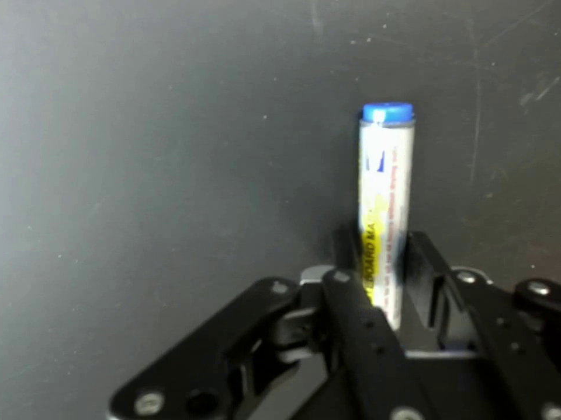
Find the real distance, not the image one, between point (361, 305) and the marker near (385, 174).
Around 6.2cm.
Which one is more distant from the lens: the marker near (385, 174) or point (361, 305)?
It's the marker near (385, 174).
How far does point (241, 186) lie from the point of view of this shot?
Approximately 16.5cm.
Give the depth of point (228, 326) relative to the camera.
Looks like 10.4cm.
